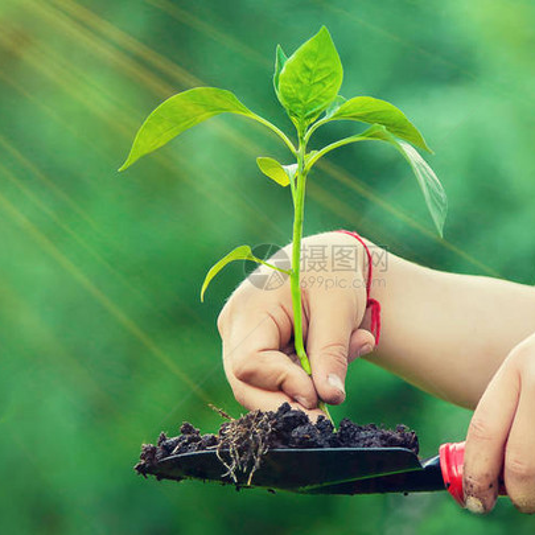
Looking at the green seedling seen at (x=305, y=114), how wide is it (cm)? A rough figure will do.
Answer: Approximately 15 centimeters
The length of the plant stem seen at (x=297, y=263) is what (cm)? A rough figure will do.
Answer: Approximately 16 centimeters
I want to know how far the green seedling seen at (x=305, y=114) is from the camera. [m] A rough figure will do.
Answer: Approximately 0.59 meters
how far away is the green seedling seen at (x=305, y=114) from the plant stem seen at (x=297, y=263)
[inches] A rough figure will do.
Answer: Approximately 3 inches
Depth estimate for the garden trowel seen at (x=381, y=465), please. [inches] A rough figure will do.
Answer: Approximately 23 inches
